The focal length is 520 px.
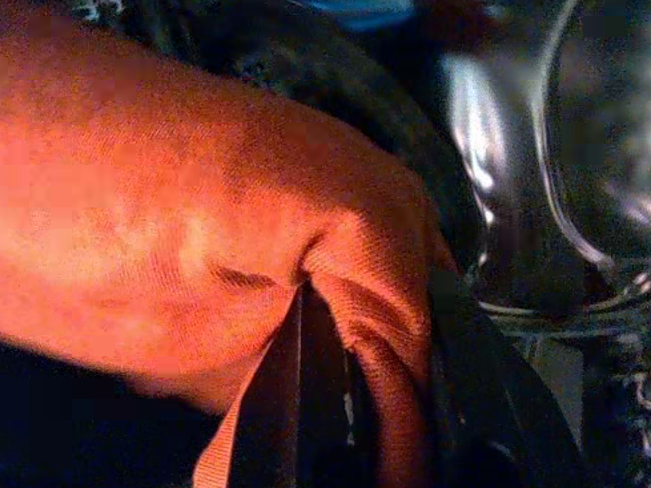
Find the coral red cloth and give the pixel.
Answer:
(156, 189)

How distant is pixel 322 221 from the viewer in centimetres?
8.8

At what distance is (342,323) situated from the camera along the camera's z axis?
0.266 ft

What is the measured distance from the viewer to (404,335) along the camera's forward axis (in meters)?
0.08

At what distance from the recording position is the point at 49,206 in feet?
0.37

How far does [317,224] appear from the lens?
88 millimetres
